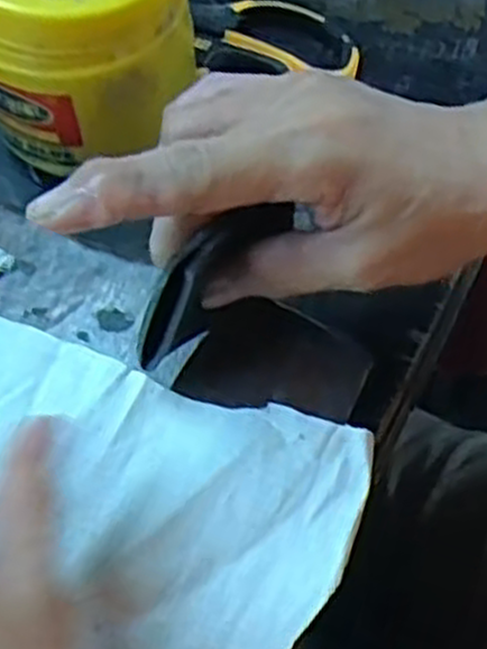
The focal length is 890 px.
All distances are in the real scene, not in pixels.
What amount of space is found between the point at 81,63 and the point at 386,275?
152 millimetres

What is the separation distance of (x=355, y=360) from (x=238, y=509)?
0.077 m

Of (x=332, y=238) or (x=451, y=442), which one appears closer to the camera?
(x=332, y=238)

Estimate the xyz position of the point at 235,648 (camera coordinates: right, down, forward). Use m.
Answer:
(-0.003, 0.105, 0.283)

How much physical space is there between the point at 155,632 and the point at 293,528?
5.7 cm

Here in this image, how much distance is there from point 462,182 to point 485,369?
64.1 centimetres

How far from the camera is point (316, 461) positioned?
0.311m

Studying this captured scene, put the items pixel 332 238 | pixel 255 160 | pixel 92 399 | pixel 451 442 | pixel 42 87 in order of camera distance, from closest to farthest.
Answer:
pixel 255 160
pixel 332 238
pixel 92 399
pixel 42 87
pixel 451 442

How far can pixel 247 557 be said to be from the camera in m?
0.297

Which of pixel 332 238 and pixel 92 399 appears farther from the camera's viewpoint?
pixel 92 399

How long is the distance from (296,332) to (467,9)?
0.744ft

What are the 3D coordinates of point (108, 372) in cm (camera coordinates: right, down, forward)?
(-5.0, 1.8, 33.5)

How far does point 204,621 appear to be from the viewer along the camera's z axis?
287 mm

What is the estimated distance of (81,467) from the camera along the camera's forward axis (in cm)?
31.6

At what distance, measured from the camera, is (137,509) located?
304 millimetres

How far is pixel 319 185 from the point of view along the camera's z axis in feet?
0.869

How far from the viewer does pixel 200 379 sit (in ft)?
1.107

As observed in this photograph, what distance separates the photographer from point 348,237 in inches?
11.09

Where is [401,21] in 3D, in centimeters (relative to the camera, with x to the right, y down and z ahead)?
(8.1, -15.5, 46.2)

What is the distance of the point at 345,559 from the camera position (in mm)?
297

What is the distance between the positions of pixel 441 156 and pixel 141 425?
0.140 m

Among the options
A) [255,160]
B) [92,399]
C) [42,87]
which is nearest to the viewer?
[255,160]

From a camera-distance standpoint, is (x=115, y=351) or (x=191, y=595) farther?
(x=115, y=351)
